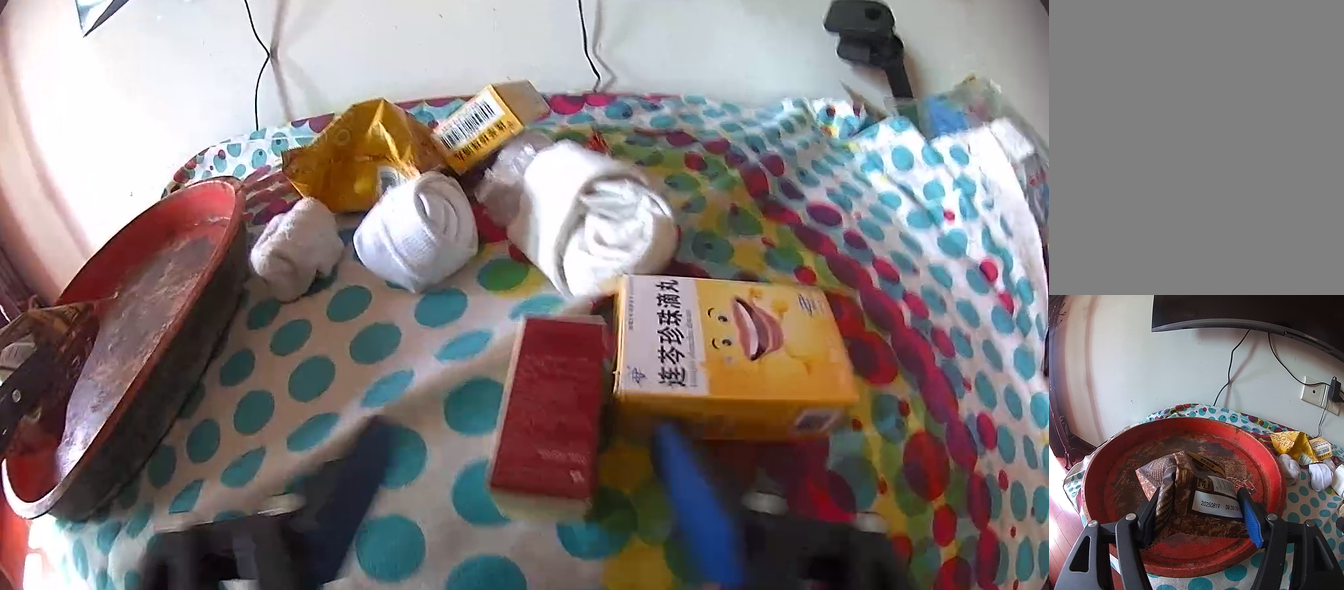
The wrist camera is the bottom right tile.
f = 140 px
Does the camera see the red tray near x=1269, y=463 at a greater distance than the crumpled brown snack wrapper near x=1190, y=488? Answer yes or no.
yes
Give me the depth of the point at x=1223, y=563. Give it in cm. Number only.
8.5
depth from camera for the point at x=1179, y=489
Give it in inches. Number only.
3.5
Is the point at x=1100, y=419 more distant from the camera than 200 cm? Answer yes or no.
no
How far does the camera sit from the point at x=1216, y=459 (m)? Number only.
0.268
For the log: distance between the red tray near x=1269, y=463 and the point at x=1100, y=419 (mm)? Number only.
1108
